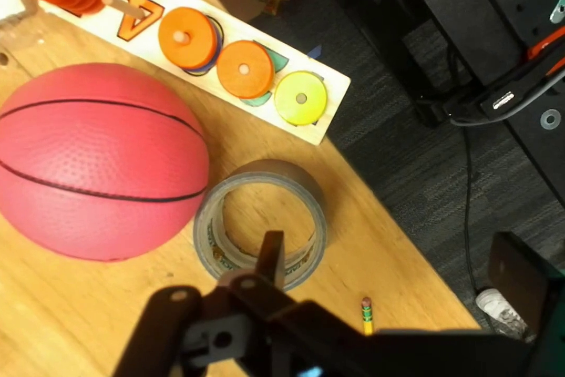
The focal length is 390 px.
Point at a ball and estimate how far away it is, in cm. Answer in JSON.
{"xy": [98, 156], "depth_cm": 19.4}
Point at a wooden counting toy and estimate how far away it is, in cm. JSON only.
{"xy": [180, 33], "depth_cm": 23.8}
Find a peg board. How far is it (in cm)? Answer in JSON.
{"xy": [137, 42], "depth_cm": 26.7}
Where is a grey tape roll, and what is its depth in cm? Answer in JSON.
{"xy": [224, 258], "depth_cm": 28.7}
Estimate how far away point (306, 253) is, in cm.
29.0
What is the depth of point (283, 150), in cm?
29.6
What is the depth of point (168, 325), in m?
0.095
